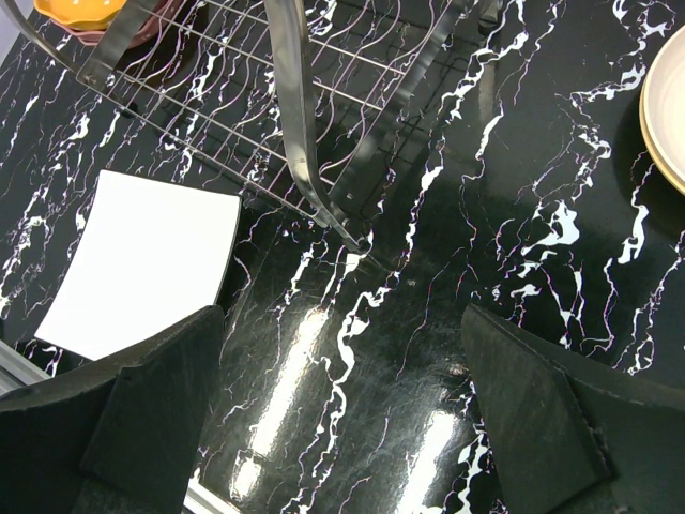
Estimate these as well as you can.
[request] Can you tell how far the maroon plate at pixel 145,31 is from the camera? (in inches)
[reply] 21.6 inches
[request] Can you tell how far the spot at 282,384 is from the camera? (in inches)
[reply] 15.7 inches
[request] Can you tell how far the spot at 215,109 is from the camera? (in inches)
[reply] 19.8 inches
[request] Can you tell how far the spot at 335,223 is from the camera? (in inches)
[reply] 13.6 inches
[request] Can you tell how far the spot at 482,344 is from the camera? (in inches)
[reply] 5.0 inches
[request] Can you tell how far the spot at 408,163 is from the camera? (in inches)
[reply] 16.3 inches
